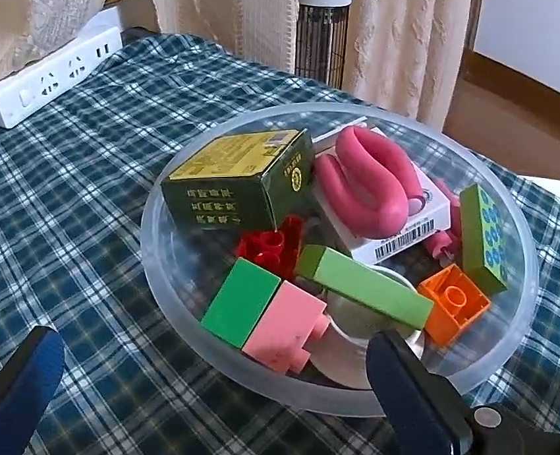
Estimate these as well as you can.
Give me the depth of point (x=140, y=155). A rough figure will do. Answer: 12 in.
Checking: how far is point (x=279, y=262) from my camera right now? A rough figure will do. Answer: 8 in.
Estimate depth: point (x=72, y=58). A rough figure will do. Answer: 15 in.
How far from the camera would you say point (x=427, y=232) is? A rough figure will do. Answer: 8 in.
